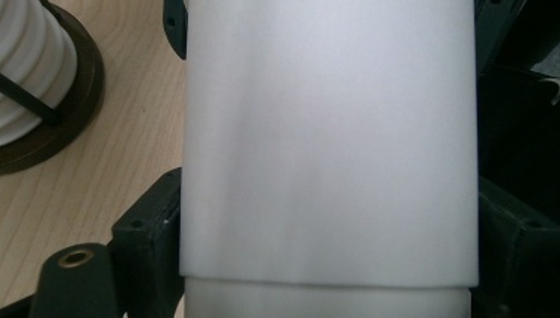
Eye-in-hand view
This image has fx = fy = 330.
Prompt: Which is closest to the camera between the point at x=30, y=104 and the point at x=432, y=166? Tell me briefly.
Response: The point at x=432, y=166, by the look of it.

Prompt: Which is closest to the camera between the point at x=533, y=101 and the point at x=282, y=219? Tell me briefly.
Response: The point at x=282, y=219, by the look of it.

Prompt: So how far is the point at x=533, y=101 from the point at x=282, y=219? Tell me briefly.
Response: Somewhere around 27.9 centimetres.

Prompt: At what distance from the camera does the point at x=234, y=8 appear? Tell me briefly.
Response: About 6.2 centimetres.

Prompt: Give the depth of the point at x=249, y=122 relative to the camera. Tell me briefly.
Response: It's roughly 6.2 centimetres from the lens.

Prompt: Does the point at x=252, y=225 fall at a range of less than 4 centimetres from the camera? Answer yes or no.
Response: no

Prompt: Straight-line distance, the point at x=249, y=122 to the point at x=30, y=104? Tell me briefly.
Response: I get 14.0 centimetres.

